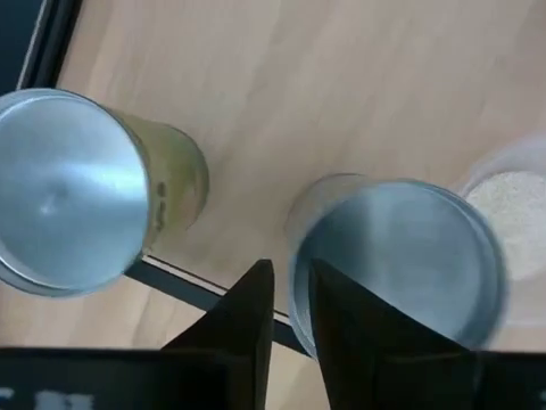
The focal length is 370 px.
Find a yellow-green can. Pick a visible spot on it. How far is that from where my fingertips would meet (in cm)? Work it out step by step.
Where the fingertips would meet: at (288, 272), depth: about 11.0 cm
Yellow-green can: at (58, 188), depth: about 12.6 cm
Forward = object depth - fingertip depth = 12.6 - 11.0 = 1.6 cm
Right of the fingertips: about -7.8 cm
Down from the fingertips: about -2.6 cm
Straight-line distance = sqrt(forward^2 + right^2 + down^2) = sqrt(1.6^2 + (-7.8)^2 + (-2.6)^2) = 8.4 cm
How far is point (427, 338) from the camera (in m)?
0.061
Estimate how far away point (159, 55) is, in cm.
20.7
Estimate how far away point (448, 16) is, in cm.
19.3
